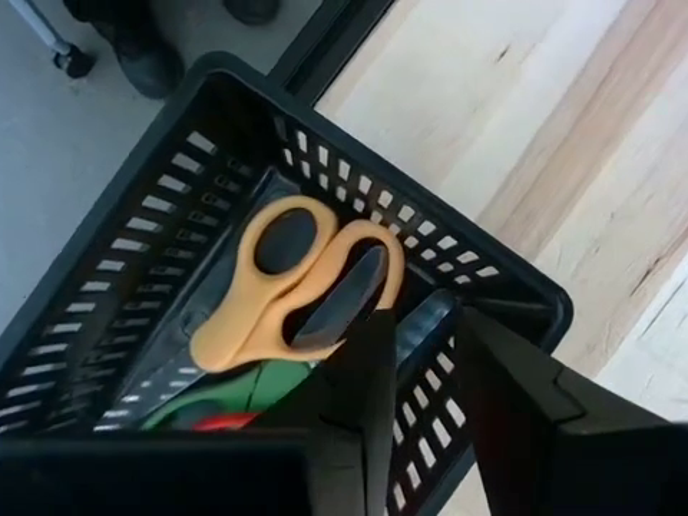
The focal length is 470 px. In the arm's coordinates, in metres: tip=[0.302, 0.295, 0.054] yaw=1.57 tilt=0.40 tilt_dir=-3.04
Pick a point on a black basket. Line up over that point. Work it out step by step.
Black basket: at (231, 134)
Going straight down, the gripper lands at: (428, 316)
Gap right in the image ≈ -0.056 m
Gap up in the image ≈ 0.054 m
Image right, in the arm's axes = (cos(yaw), sin(yaw)) = (cos(1.57), sin(1.57)) = (0.001, 1.000)
Image up, in the arm's axes = (-sin(yaw), cos(yaw)) = (-1.000, 0.001)
Move = gap right · image right + gap up · image up = -0.056 · (0.001, 1.000) + 0.054 · (-1.000, 0.001) = (-0.054, -0.056) m
Target = tip + move = (0.302, 0.295) + (-0.054, -0.056) = (0.248, 0.239) m
Length of the move = √((-0.054)² + (-0.056)²) = 0.078 m
Already lined up (within 0.02 m)? 0.078 ≥ 0.02, so no
